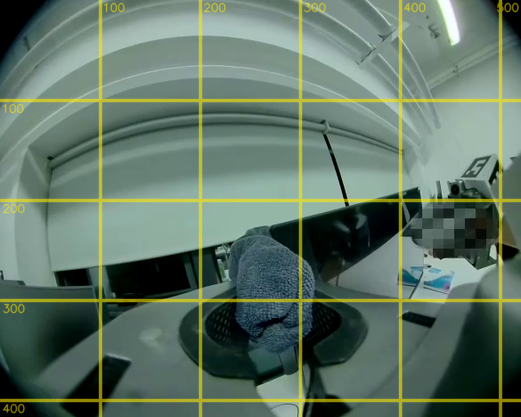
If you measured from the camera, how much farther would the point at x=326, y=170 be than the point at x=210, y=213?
21.9 cm
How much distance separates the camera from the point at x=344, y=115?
69.4 cm
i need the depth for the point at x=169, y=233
45.4 cm
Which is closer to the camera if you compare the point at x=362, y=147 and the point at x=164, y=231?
the point at x=164, y=231
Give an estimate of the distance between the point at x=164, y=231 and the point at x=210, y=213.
19.3 cm
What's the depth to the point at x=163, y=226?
45.0 cm
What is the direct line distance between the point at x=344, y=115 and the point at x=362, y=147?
40.6 cm
